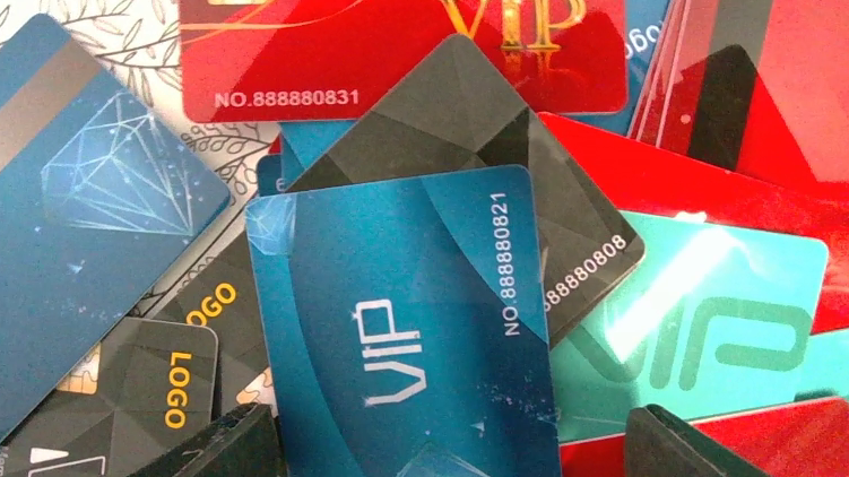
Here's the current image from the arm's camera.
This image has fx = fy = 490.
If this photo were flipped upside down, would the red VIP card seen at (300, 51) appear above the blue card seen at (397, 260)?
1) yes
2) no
2
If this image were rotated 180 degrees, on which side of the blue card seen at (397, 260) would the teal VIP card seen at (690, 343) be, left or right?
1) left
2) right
1
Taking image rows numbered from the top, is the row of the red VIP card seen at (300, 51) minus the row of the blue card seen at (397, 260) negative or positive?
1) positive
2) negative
2
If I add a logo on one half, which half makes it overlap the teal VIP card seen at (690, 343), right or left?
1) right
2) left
1
